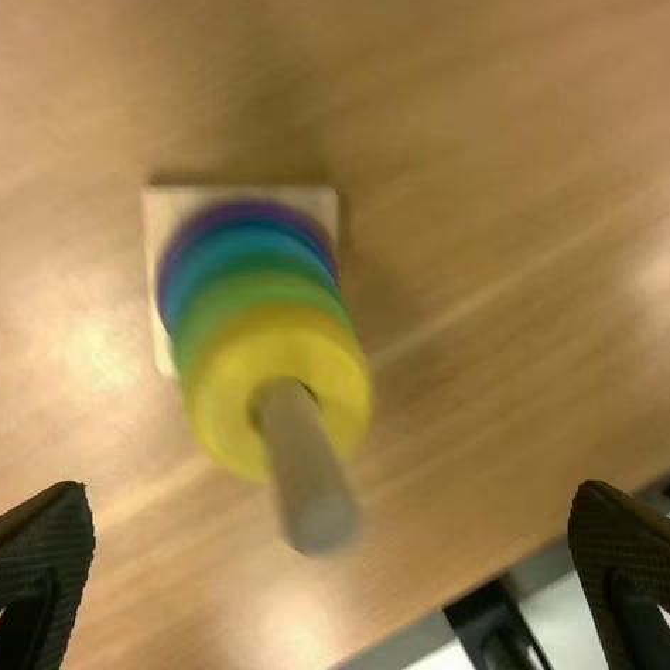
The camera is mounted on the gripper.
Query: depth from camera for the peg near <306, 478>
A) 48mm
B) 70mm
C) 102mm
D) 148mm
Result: C
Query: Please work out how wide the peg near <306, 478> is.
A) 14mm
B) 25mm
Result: A
